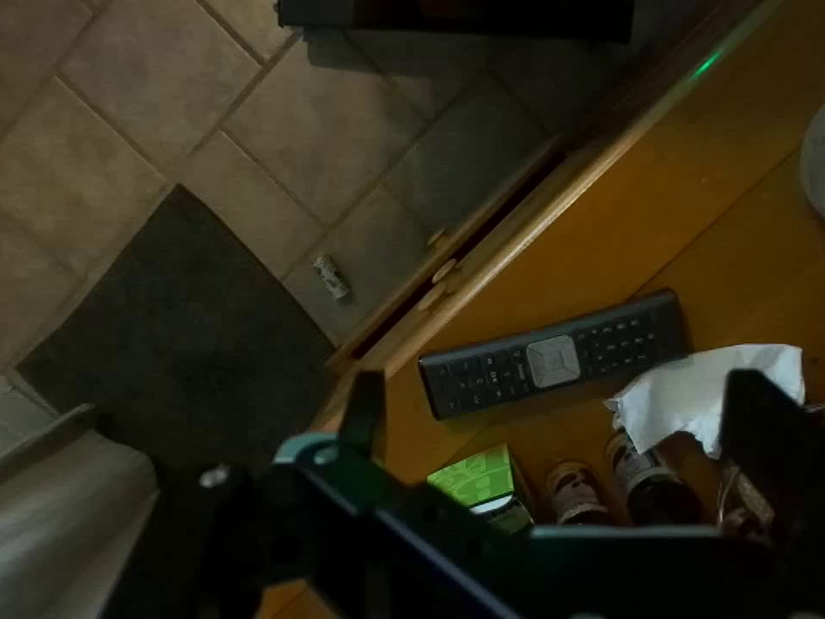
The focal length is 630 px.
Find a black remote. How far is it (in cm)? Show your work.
Position in the image: (554, 356)
Opposite edges: (426, 393), (684, 324)
Apparent size = √((684 − 426)² + (393 − 324)²) = 267 px
Actual size ≈ 18.9 cm
Distance = focal length × actual size / apparent size = 630 × 18.9 / 267 = 44.6 cm
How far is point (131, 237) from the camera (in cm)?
132.4
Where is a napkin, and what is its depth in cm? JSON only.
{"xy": [675, 396], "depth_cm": 46.4}
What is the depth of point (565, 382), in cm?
45.6
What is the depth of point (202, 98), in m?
1.230
